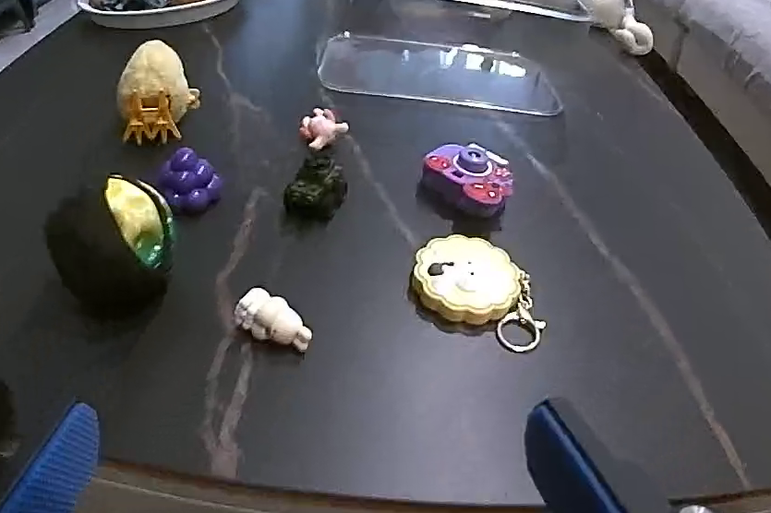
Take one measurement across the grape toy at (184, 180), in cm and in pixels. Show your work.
Actual size ≈ 3.9 cm
Endpoints: (165, 161), (211, 207)
Apparent size = sqrt((211 - 165)^2 + (207 - 161)^2) = 65 px
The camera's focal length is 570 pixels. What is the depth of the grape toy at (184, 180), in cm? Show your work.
Depth = focal length * actual size / apparent size = 570 * 3.9 / 65 = 34.2 cm
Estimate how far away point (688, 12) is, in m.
1.11
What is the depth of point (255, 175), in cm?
36.0
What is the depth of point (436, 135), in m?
0.41
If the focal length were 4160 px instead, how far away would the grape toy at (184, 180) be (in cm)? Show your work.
Depth = focal length * actual size / apparent size = 4160 * 3.9 / 65 = 249.6 cm
